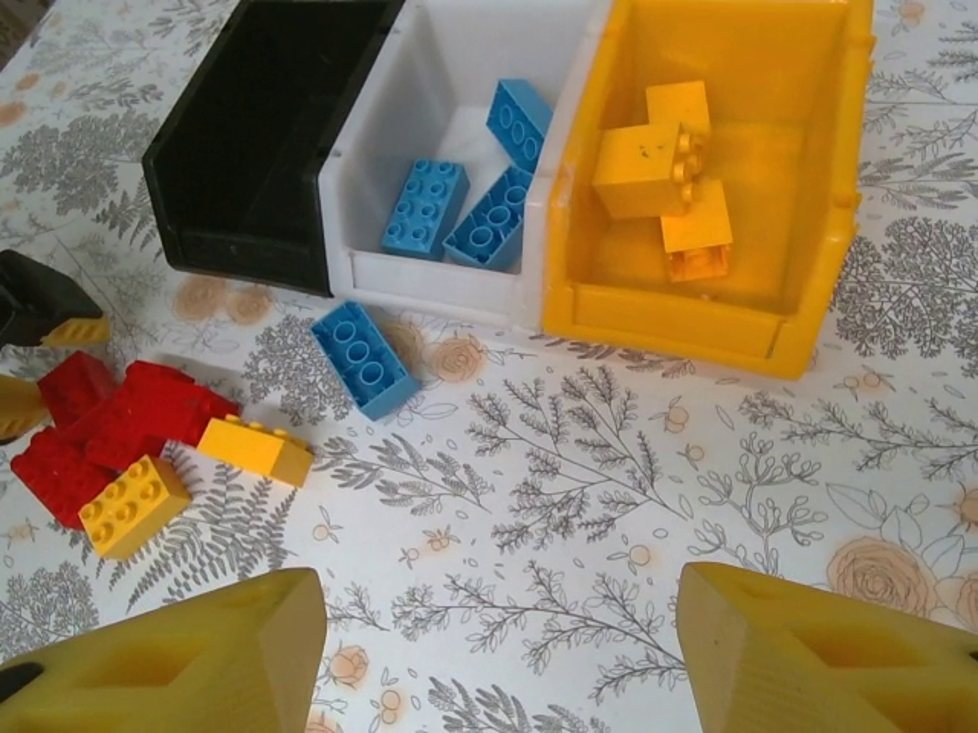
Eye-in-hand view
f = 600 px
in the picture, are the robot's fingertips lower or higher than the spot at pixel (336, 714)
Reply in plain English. The robot's fingertips are higher in the picture.
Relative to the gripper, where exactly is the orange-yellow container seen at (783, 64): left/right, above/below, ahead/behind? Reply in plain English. Approximately 15.3 cm to the right, 8.4 cm up and 27.7 cm forward.
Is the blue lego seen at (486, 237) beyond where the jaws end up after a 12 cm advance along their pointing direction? yes
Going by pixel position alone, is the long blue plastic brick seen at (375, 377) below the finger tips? No.
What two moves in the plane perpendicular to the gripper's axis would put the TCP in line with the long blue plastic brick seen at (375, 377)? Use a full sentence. It's 6.3 cm to the left and 7.0 cm down in the gripper's frame.
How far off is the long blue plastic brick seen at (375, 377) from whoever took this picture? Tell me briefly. Approximately 32.2 cm.
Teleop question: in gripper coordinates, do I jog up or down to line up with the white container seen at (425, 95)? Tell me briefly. Move the gripper up.
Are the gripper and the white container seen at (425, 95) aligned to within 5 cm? no
